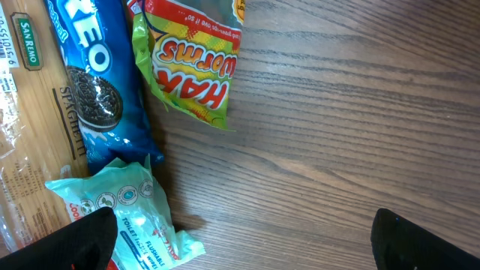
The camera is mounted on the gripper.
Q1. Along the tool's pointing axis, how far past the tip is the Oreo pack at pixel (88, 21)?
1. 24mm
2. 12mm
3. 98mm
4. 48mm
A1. 3.

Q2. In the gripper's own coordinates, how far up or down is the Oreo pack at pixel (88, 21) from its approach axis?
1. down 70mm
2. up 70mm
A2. 2.

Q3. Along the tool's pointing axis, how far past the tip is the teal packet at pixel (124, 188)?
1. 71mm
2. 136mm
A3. 1.

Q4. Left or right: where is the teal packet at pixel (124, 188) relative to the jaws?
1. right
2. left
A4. 2.

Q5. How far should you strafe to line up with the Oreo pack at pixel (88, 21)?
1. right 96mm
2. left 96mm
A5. 2.

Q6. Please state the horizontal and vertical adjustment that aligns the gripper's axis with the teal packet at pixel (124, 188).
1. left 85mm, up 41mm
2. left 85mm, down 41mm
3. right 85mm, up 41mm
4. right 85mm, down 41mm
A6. 2.

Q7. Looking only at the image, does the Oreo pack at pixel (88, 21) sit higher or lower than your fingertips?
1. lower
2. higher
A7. 2.

